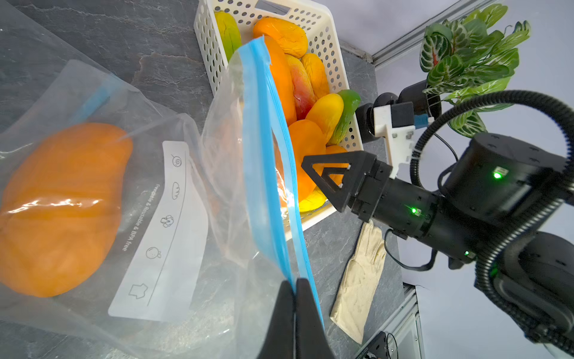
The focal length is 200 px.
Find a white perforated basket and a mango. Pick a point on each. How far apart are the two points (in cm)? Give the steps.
White perforated basket: pixel (309, 15), depth ≈ 36.2 cm
Mango: pixel (285, 33), depth ≈ 33.9 cm
Offset across the image ≈ 6.2 cm
Depth offset = 36.2 - 33.9 = 2.3 cm
Straight-line distance = √(offset across the image² + depth offset²) = √(6.2² + 2.3²) = 6.6 cm
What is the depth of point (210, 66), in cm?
29.4
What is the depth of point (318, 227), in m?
0.431
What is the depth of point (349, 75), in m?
0.557
